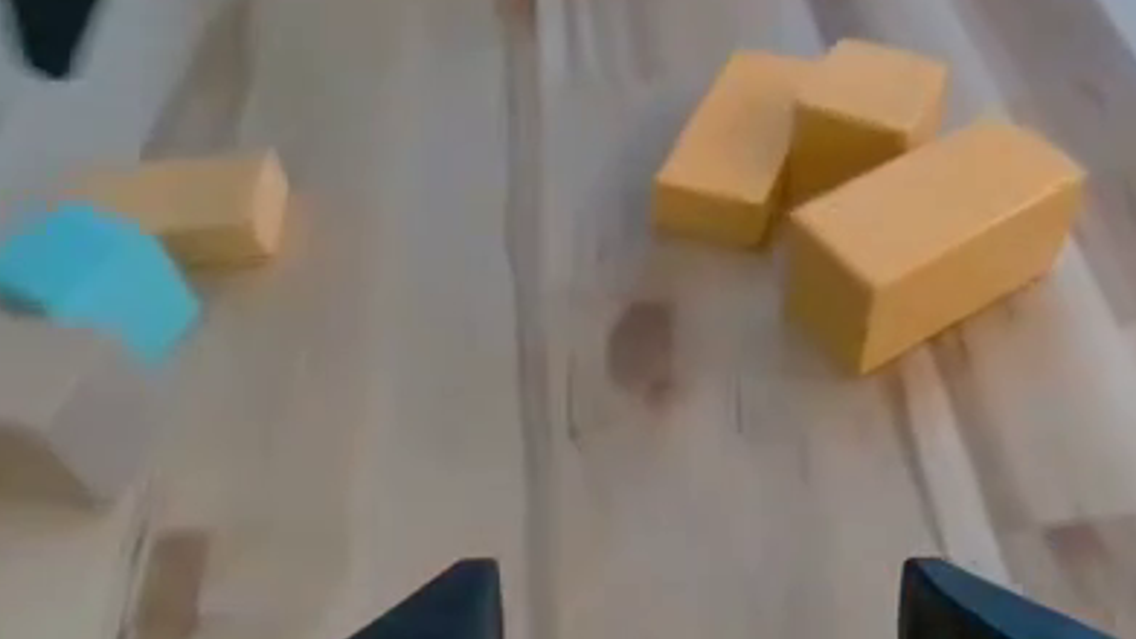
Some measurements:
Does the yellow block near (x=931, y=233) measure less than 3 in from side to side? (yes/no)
Yes
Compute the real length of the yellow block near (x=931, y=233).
Estimated 2.7 in.
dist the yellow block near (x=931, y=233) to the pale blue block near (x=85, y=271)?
Just about 7.5 in.
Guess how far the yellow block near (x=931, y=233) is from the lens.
The yellow block near (x=931, y=233) sits about 7.9 in away.
